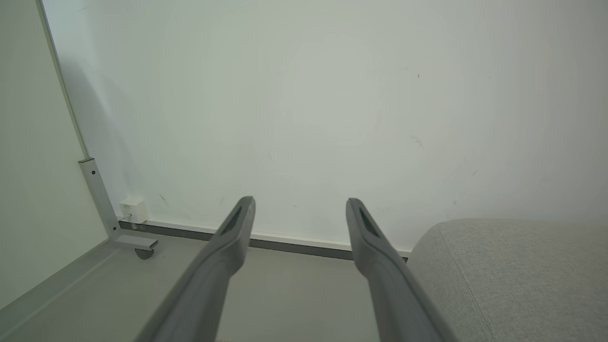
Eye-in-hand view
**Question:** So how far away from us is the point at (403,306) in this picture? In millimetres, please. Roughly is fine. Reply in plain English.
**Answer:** Looking through the camera, the point at (403,306) is about 62 mm away.

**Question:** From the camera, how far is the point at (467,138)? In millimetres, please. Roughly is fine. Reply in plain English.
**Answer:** From where the picture was taken, the point at (467,138) is about 583 mm away.

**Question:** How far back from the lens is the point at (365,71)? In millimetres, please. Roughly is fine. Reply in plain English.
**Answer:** The point at (365,71) lies at roughly 575 mm from the camera.

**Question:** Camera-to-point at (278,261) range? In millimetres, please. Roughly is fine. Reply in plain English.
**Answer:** The distance from the camera to the point at (278,261) is 828 mm.

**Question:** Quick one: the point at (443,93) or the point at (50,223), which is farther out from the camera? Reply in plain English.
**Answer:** Of the point at (50,223) and the point at (443,93), the one sitting further away is the point at (50,223).

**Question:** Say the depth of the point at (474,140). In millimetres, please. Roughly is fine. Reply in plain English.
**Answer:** Along the camera's viewing axis, the point at (474,140) is 581 mm out.

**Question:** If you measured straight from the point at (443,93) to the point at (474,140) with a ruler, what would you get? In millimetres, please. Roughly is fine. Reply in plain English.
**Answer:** Taking depth into account, the point at (443,93) and the point at (474,140) are 147 mm apart.

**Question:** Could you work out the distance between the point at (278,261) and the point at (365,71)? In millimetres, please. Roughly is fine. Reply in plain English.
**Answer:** The distance from the point at (278,261) to the point at (365,71) is 652 mm.

